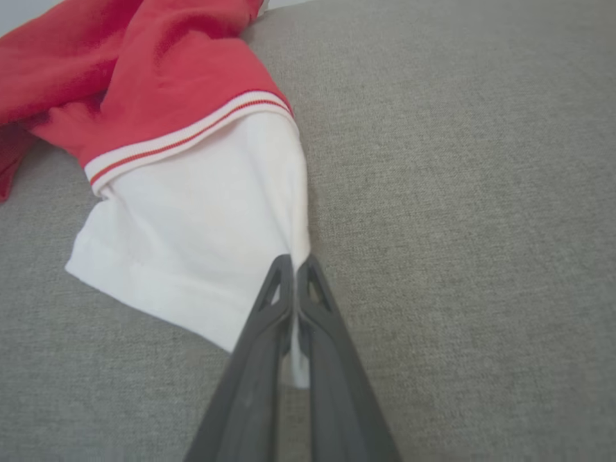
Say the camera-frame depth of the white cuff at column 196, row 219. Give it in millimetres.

143 millimetres

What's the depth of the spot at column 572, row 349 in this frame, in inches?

4.0 inches

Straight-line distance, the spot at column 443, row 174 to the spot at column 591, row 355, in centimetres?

8.8 centimetres

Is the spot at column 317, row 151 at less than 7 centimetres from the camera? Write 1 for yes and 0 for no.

0

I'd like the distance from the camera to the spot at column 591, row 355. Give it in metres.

0.099 metres

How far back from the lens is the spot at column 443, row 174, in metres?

0.147 metres

